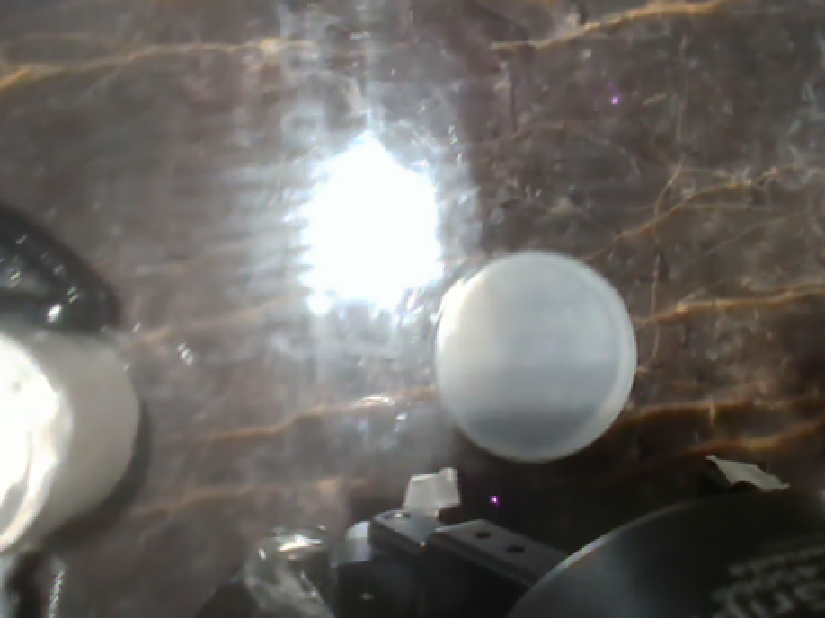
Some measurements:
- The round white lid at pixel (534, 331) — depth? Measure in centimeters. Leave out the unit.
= 25.7
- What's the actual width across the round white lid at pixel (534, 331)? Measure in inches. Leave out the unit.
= 2.5
